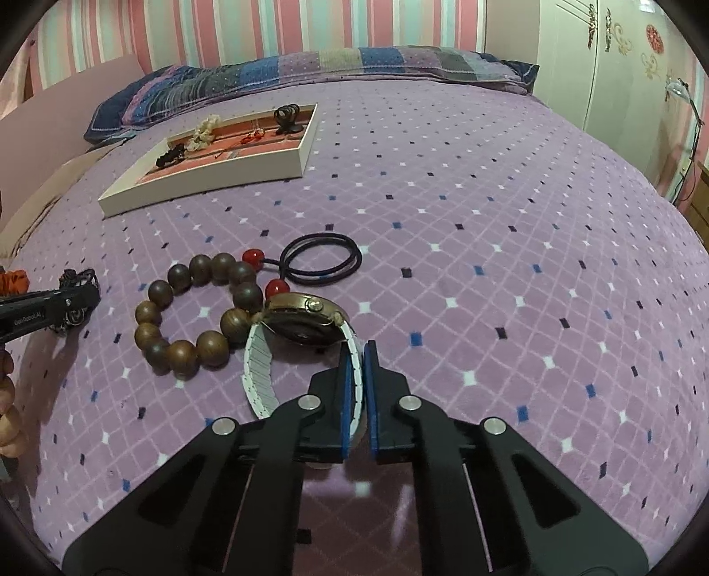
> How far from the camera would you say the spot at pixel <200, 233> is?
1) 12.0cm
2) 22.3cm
2) 22.3cm
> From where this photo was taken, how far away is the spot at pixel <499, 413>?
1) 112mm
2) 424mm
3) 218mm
1) 112mm
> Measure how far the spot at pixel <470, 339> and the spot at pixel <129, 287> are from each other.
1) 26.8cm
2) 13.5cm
1) 26.8cm
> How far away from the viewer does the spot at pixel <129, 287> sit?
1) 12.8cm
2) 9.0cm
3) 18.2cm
3) 18.2cm
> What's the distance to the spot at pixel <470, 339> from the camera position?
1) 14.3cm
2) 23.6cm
1) 14.3cm
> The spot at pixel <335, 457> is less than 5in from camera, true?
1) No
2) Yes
2) Yes
